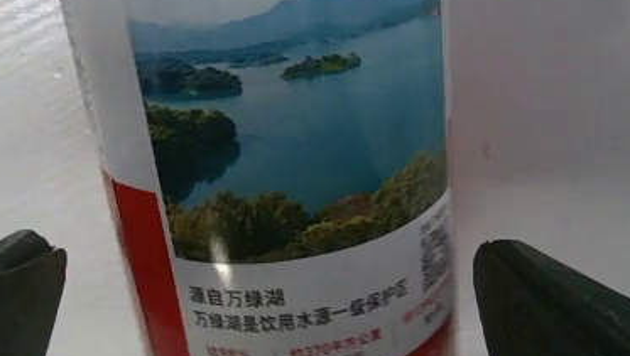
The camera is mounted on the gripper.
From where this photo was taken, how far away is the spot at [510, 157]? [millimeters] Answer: About 169 mm from the camera.
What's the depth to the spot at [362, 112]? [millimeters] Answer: Around 103 mm.
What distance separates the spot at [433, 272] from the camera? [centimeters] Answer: Estimated at 12.1 cm.
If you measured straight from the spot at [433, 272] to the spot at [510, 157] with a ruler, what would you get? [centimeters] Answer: Approximately 5.8 cm.
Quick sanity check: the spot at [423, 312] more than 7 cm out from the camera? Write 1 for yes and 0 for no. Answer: 1
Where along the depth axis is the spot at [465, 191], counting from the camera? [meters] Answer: Roughly 0.173 m from the viewpoint.
